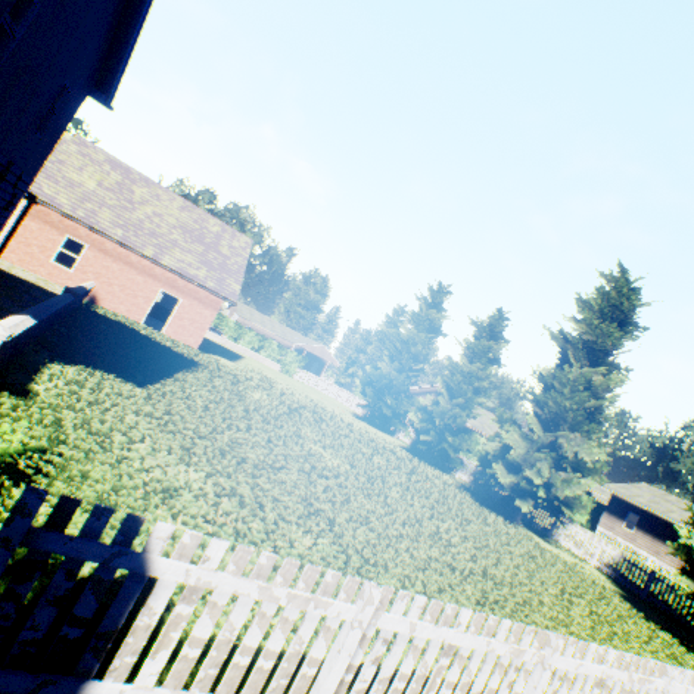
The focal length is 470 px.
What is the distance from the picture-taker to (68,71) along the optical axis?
40.6 feet

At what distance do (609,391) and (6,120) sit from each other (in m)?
23.6

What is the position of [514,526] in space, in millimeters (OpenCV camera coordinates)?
(7680, 8107, 21149)

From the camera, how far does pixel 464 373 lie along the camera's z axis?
94.5 feet

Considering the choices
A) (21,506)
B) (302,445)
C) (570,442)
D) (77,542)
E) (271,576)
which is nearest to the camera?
(21,506)

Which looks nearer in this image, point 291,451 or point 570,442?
point 291,451

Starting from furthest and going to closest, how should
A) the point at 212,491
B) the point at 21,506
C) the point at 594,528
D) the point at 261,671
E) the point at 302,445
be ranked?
the point at 594,528 > the point at 302,445 > the point at 212,491 > the point at 261,671 > the point at 21,506

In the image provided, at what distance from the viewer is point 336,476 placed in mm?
13239

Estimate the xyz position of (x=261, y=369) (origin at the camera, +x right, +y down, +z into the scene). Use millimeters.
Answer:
(-6284, 1621, 36390)

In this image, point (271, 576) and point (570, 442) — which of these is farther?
point (570, 442)

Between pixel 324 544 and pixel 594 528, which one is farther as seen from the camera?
pixel 594 528

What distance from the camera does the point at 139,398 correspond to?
11.3 m

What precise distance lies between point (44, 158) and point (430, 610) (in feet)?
54.6

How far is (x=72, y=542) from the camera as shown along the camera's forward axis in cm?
291

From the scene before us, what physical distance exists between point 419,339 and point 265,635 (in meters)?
30.8

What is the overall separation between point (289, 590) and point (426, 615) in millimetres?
1377

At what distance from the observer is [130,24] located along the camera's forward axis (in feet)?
45.1

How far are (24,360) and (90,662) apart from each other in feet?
27.8

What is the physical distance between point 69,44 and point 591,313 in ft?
68.8

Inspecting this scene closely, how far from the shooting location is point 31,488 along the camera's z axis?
280cm

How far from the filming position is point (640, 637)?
12219 mm

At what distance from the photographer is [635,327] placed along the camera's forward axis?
2199cm

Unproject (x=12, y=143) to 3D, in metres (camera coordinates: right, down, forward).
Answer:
(-7.92, -4.88, 11.71)
